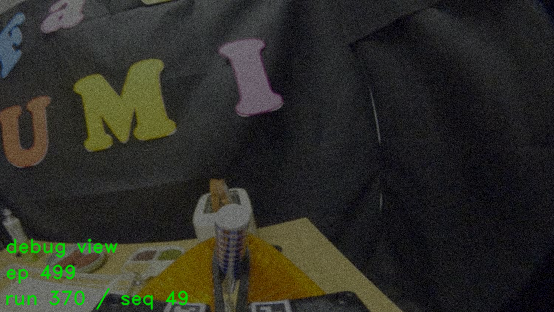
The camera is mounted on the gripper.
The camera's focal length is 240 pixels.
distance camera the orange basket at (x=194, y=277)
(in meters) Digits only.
0.091
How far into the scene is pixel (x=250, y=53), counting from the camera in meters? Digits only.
0.756
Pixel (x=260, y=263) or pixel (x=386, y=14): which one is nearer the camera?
pixel (x=260, y=263)
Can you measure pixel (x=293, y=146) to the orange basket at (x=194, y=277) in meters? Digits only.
0.744
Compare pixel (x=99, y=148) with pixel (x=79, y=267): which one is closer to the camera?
pixel (x=79, y=267)
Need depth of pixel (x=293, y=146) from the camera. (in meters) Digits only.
0.823
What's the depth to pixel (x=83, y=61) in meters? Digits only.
0.590
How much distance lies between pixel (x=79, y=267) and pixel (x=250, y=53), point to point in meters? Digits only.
0.938
